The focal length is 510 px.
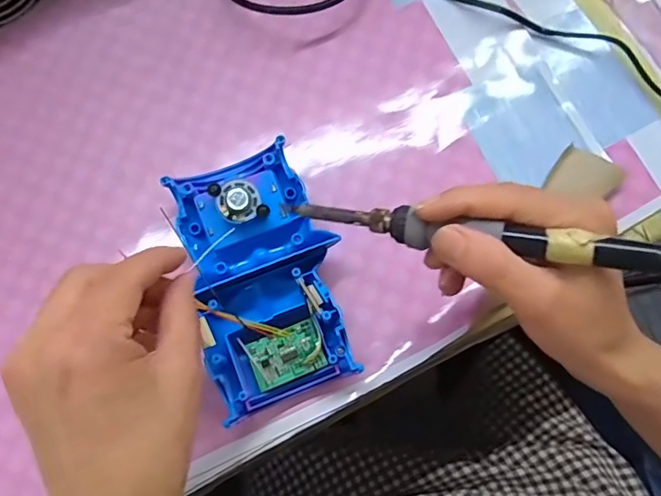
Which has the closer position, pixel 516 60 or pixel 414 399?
pixel 516 60

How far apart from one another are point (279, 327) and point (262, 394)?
0.040 metres

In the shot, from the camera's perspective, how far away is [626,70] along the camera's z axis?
370 millimetres

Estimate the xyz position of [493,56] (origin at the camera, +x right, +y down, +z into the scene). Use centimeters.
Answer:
(12.1, -14.2, 37.7)

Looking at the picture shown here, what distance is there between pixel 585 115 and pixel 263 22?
0.247m

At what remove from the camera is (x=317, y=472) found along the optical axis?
19.27 inches

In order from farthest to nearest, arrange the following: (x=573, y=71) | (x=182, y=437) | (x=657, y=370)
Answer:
(x=573, y=71), (x=657, y=370), (x=182, y=437)

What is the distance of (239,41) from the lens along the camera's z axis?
0.387m

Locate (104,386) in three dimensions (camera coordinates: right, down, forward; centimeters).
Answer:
(-8.3, 5.1, 18.7)

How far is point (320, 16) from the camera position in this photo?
1.253 ft

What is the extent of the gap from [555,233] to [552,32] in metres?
0.230

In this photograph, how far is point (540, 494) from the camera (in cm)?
43.9

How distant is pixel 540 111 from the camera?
36.7cm

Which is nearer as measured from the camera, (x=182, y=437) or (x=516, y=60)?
(x=182, y=437)

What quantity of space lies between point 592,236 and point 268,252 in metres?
0.189

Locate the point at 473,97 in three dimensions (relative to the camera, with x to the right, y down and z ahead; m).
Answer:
(0.105, -0.110, 0.370)

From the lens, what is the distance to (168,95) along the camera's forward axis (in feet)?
1.245

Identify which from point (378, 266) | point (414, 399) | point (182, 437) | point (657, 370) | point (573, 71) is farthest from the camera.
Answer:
point (414, 399)

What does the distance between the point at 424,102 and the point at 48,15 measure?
299 mm

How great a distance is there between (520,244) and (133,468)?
0.185 m

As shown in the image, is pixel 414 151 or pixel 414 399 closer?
pixel 414 151

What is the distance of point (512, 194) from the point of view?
23.4cm

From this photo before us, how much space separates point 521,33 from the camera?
38.1cm
